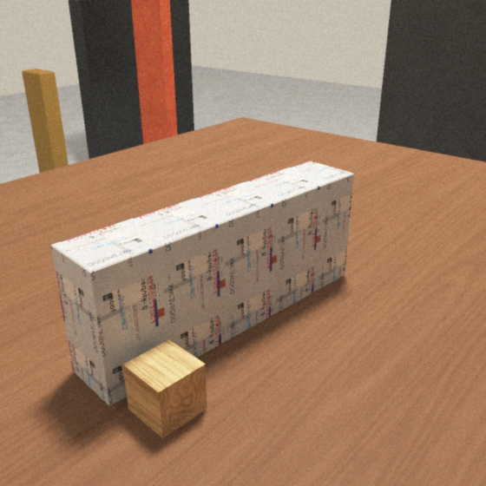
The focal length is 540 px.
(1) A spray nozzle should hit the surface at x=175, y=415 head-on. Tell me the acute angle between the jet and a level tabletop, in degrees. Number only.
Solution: 0
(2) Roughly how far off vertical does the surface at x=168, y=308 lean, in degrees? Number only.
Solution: 0
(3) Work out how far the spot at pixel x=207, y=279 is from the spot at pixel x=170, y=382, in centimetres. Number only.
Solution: 8.1
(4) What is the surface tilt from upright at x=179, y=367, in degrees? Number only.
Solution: 90
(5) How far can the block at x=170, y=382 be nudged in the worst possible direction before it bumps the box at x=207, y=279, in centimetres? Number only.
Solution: 0.9
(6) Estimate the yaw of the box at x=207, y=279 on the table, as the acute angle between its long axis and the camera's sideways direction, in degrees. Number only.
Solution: 44
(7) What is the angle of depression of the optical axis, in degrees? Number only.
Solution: 26
